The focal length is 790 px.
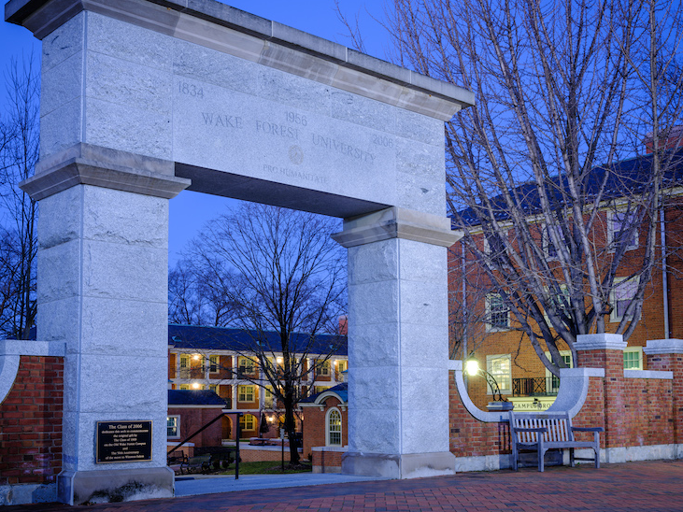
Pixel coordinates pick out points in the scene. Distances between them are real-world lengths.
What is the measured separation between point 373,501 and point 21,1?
601 cm

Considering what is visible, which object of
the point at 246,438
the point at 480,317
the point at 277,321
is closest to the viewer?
the point at 480,317

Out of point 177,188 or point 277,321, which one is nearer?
point 177,188

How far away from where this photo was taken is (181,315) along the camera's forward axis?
58.9 m

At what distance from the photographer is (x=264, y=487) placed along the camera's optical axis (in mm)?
8957

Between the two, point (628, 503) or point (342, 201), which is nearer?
point (628, 503)

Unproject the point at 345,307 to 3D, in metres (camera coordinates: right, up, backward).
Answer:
(0.14, -1.92, -29.21)

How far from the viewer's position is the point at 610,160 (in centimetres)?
1468

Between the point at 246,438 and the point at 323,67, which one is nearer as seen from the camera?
the point at 323,67

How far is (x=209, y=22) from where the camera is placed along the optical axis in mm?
8397

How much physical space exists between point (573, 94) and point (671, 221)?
4.11 m

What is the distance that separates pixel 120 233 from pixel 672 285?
27064 millimetres

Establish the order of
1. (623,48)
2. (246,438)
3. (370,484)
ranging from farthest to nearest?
(246,438)
(623,48)
(370,484)

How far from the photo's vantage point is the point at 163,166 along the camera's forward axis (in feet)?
26.1

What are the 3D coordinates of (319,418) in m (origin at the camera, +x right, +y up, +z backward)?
(-1.00, -7.22, -35.19)

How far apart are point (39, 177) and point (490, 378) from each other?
102 ft

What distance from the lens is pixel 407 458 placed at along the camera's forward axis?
31.9 ft

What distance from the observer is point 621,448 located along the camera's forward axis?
43.6ft

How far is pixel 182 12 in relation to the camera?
8.15 meters

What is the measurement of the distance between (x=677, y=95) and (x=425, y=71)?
4.95 meters

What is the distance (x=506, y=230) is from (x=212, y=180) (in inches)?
418

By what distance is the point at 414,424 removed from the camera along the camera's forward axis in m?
9.88

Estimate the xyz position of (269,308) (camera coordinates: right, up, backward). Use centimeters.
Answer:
(-260, -191, -2853)
